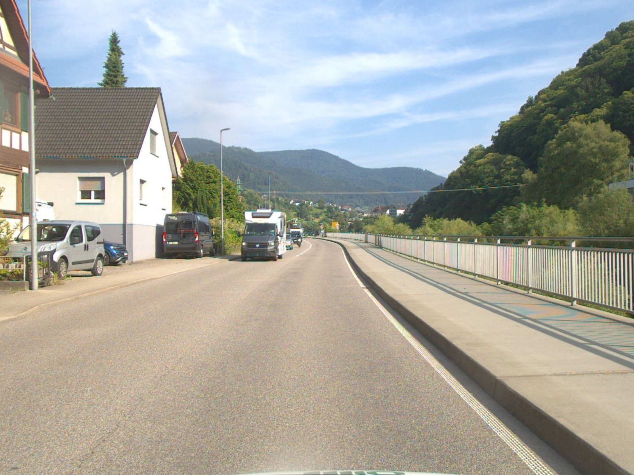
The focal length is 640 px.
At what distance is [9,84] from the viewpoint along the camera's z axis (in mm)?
19575

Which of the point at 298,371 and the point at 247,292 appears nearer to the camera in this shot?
the point at 298,371

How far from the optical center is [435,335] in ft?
31.2

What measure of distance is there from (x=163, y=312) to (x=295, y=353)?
4.91 meters

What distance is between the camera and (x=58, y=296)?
47.5 ft

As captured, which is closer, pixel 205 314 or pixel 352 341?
pixel 352 341

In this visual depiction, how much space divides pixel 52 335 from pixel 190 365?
3346mm

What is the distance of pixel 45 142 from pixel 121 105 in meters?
4.70

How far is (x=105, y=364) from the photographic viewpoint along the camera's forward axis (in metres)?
7.55

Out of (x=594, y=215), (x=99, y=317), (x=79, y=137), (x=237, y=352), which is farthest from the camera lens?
(x=594, y=215)

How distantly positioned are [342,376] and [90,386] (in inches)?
103

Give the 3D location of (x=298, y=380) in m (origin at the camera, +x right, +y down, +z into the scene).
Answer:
(-0.20, 1.46, 6.88)

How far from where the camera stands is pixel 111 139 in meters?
32.7

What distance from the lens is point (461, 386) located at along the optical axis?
21.7ft

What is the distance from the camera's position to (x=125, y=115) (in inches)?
1349

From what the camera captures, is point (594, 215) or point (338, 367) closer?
point (338, 367)

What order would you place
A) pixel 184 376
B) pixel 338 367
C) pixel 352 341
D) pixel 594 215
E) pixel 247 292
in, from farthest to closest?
pixel 594 215 → pixel 247 292 → pixel 352 341 → pixel 338 367 → pixel 184 376

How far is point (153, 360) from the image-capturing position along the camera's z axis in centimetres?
772

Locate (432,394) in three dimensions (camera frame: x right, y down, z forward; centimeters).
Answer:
(115, 148, 636)

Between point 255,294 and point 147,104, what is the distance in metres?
21.9

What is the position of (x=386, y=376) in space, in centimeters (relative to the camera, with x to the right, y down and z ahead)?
(76, 146, 707)

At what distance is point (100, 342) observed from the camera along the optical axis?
907 centimetres

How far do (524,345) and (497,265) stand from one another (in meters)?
9.16
